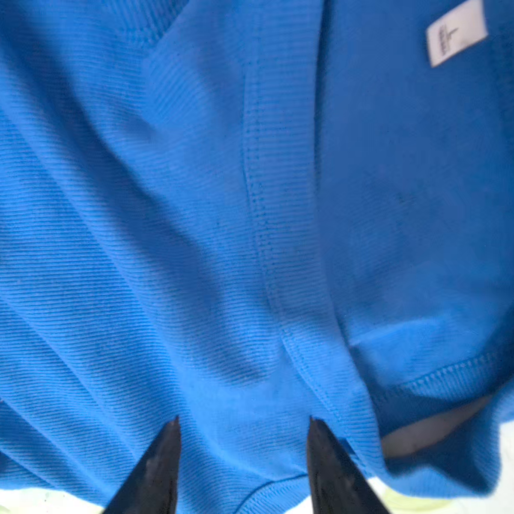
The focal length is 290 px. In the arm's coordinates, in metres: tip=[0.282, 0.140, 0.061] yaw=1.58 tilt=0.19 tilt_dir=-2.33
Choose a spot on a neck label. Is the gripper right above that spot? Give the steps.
Neck label: at (456, 33)
Where the gripper would land: (252, 367)
Offset right in the picture ≈ 0.064 m
Offset up in the picture ≈ 0.116 m
Picture right, in the arm's axes = (cos(yaw), sin(yaw)) = (cos(1.58), sin(1.58)) = (-0.009, 1.000)
Picture up, in the arm's axes = (-sin(yaw), cos(yaw)) = (-1.000, -0.009)
Move = offset right × picture right + offset up × picture up = 0.064 × (-0.009, 1.000) + 0.116 × (-1.000, -0.009) = (-0.117, 0.063) m
New position = tip + move = (0.282, 0.140) + (-0.117, 0.063) = (0.165, 0.203) m
Length of the move = √((-0.117)² + 0.063²) = 0.133 m
Lined up (within 0.02 m)? 0.133 ≥ 0.02, so no
